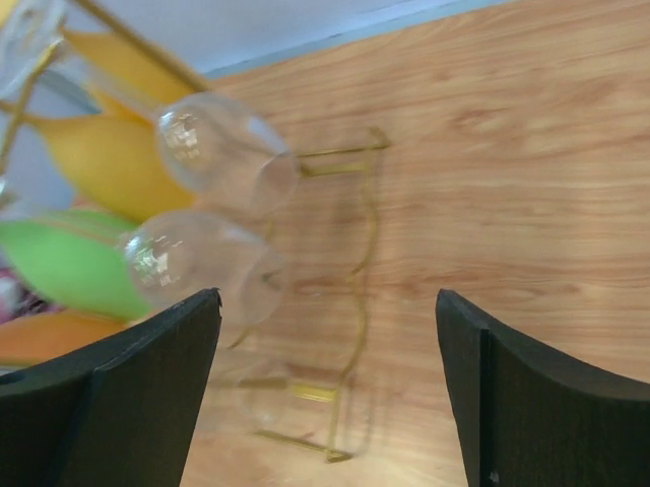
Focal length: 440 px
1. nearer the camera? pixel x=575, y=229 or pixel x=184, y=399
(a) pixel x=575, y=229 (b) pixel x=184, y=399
b
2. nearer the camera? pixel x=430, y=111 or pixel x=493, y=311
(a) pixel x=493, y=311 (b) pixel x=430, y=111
a
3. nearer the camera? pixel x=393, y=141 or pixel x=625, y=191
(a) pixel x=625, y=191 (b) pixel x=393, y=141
a
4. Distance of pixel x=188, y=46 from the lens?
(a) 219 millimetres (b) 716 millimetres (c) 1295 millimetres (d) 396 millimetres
b
